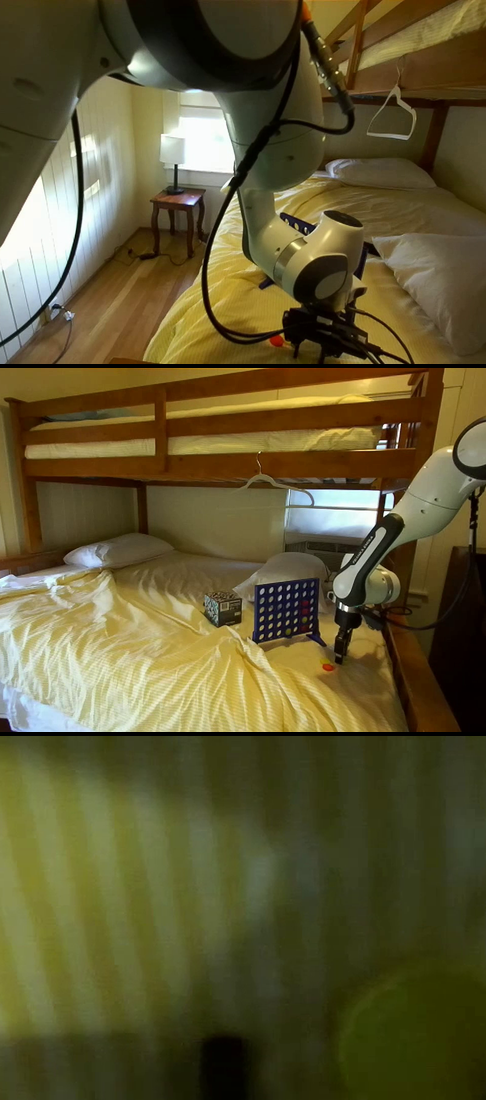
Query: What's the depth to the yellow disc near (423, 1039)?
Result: 153 mm.
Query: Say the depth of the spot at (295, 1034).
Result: 156 mm.
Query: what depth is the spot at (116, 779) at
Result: 137 mm.
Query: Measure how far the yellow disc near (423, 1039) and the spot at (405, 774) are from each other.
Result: 45 mm.
